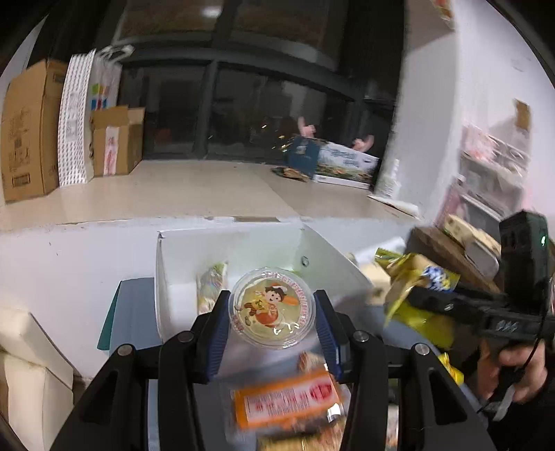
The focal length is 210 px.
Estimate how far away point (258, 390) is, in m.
0.218
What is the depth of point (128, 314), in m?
0.289
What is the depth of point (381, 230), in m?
0.568
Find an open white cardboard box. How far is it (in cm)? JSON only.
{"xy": [242, 243], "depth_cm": 39.5}
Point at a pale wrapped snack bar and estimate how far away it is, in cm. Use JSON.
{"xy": [211, 286], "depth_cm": 33.2}
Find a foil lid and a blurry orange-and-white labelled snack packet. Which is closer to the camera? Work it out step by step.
Foil lid: at (271, 309), depth ~ 11.1 cm
Blurry orange-and-white labelled snack packet: at (287, 398), depth ~ 20.2 cm
Comparison: 11.1 < 20.2
Closer to the camera: foil lid
